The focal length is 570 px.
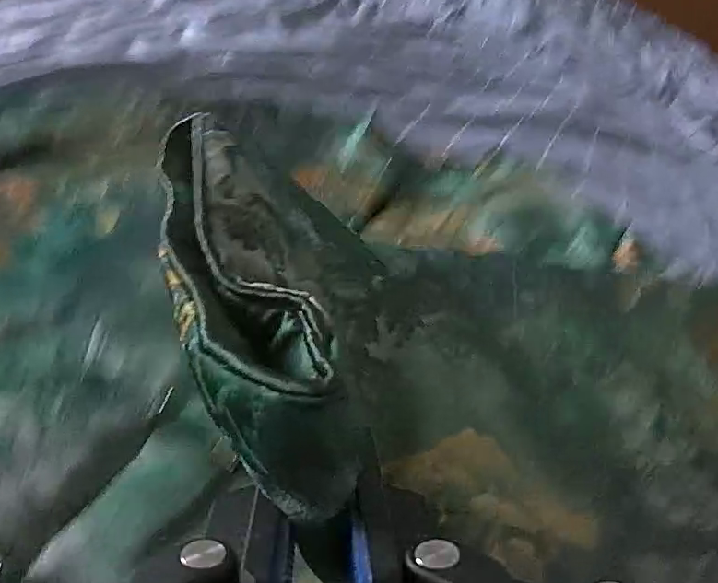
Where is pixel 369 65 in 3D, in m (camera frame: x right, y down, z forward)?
(0.019, -0.341, 0.815)

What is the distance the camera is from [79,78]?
544 millimetres

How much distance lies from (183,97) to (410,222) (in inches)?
10.55

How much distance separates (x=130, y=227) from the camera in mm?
340

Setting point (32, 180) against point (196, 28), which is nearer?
point (32, 180)

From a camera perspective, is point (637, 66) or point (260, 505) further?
point (637, 66)

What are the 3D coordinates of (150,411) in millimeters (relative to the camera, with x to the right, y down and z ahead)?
(-88, 51, 227)

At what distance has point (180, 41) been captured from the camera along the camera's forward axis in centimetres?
77.0

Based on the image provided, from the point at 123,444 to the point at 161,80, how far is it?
1.621ft

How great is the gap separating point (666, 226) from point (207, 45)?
2.167 ft

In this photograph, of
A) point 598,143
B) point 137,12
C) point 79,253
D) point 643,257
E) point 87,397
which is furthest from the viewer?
point 137,12

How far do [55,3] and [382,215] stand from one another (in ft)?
3.006

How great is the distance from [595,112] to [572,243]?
617 mm

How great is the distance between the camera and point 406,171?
1.562 ft

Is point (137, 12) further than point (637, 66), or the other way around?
point (637, 66)

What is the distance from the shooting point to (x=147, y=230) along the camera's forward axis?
0.342 m

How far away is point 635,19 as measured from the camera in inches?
50.38

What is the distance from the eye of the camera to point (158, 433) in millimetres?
220

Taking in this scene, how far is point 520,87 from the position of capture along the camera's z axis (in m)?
0.927

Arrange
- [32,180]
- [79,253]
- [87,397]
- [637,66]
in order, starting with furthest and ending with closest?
[637,66]
[32,180]
[79,253]
[87,397]

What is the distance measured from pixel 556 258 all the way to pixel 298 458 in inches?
13.68

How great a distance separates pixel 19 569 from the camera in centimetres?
15.4

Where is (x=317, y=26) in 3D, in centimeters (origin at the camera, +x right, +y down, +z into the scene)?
(-7.4, -51.7, 102.3)
